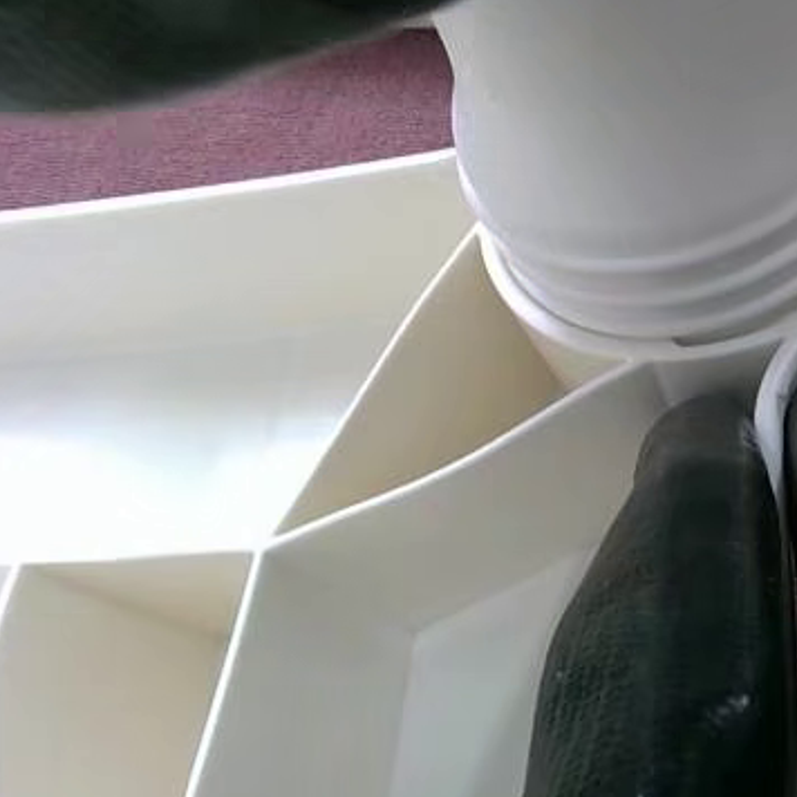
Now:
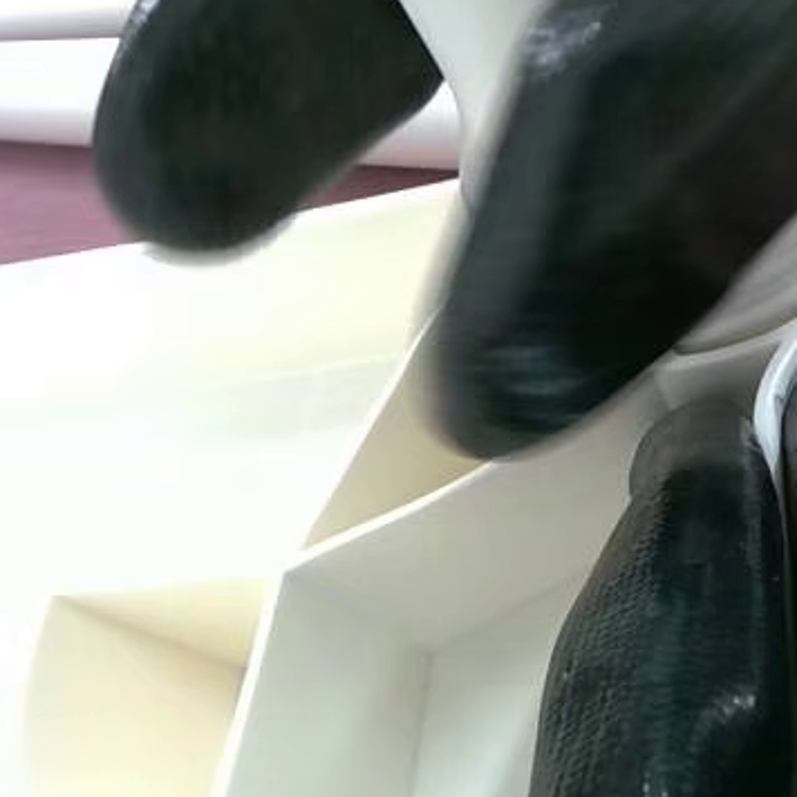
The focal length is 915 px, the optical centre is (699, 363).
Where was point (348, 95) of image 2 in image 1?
moved
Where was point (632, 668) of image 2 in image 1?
on the gripper
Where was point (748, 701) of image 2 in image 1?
on the gripper
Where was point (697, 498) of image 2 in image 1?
on the gripper
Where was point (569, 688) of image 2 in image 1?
on the gripper
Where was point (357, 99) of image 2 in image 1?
moved
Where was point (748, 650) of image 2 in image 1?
on the gripper
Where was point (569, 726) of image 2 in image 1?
on the gripper
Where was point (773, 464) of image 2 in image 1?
on the gripper
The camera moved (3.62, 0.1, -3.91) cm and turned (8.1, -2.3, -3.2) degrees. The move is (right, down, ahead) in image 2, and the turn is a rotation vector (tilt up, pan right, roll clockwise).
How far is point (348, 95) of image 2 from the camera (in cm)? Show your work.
Same point in image 1: it moved, so can't triangulate
Estimated depth ~ 9.7 cm
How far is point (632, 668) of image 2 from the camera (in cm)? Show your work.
Same point in image 1: it moves with the camera, so can't triangulate
Estimated depth ~ 5.7 cm
